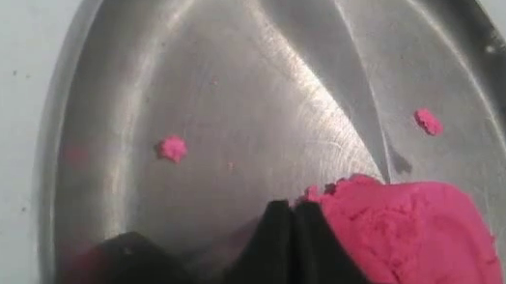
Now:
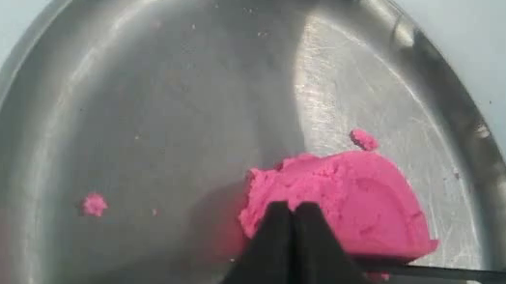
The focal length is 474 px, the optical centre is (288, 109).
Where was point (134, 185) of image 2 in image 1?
[212, 136]
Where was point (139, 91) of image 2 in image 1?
[220, 36]
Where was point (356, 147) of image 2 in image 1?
[420, 131]
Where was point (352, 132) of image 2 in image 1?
[418, 113]
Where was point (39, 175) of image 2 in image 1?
[122, 108]
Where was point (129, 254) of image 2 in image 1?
[205, 208]
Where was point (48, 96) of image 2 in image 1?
[136, 24]
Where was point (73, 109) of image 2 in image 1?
[158, 44]
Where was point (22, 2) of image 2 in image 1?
out of view
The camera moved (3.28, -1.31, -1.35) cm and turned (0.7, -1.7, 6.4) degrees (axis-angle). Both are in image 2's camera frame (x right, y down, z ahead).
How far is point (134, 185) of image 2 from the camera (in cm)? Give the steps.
Match in image 1: (212, 136)
Lens distortion: small
Without the rotation = (212, 136) rotated by (-0.7, 1.7, -6.4) degrees = (230, 149)
Disparity in x = 230 − 134 = 96 px
Pixels from centre = 230 − 288 = -58 px
Depth = (focal length × move right − pixels from centre × move ahead) ÷ disparity = (474 × 3.28 − (-58) × (-1.35)) ÷ 96 = (1554.72 − 78.3) ÷ 96 = 1476.42 ÷ 96 = 15.4 cm
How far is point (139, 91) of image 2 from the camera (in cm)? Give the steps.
Match in image 1: (220, 36)
Lens distortion: small
Without the rotation = (220, 36) rotated by (-0.7, 1.7, -6.4) degrees = (227, 49)
Disparity in x = 227 − 139 = 88 px
Pixels from centre = 227 − 288 = -61 px
Depth = (focal length × move right − pixels from centre × move ahead) ÷ disparity = (474 × 3.28 − (-61) × (-1.35)) ÷ 88 = (1554.72 − 82.35) ÷ 88 = 1472.37 ÷ 88 = 16.7 cm
